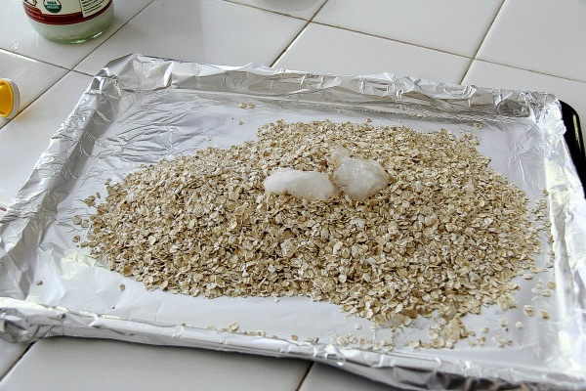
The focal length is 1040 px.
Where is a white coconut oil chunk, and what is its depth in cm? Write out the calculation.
Position in the image: (300, 184)
Opposite edges: (265, 180), (337, 190)
Apparent span = √((337 - 265)² + (190 - 180)²) = 73 px
Actual span ≈ 4.8 cm
Distance from the camera = focal length · actual span / apparent span = 1040 · 4.8 / 73 = 68.4 cm
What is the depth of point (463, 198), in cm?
70.5
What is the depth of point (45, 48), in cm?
87.6
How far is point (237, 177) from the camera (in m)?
0.705
